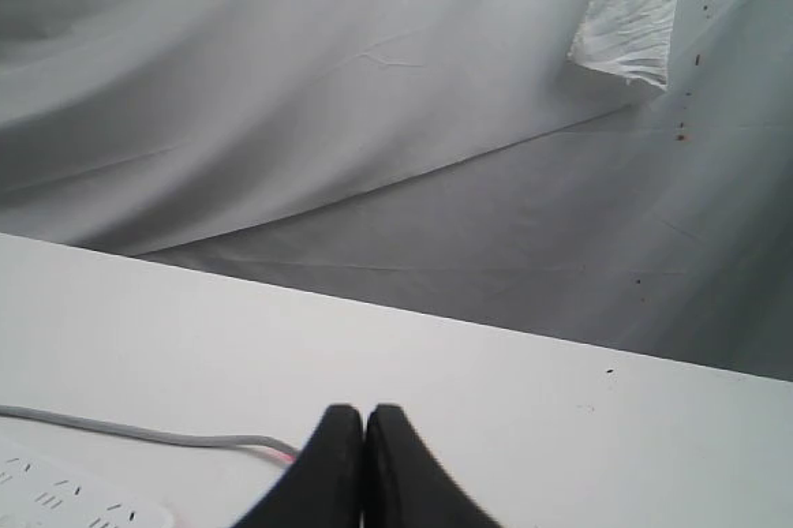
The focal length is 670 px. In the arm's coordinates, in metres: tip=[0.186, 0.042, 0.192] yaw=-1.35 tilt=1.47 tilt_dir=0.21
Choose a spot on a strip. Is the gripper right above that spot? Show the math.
Strip: pixel (29, 519)
Spot straight below the gripper: below the image
Gap right in the image ~ -0.168 m
Gap up in the image ~ 0.191 m
Image right, in the arm's axes = (cos(yaw), sin(yaw)) = (cos(-1.35), sin(-1.35)) = (0.219, -0.976)
Image up, in the arm's axes = (-sin(yaw), cos(yaw)) = (0.976, 0.219)
Move = gap right * image right + gap up * image up = -0.168 * (0.219, -0.976) + 0.191 * (0.976, 0.219) = (0.150, 0.206) m
New position = tip + move = (0.186, 0.042) + (0.150, 0.206) = (0.336, 0.248) m
Length of the move = sqrt(0.150**2 + 0.206**2) = 0.255 m
Lined up (within 0.02 m)? 0.255 >= 0.02, so no
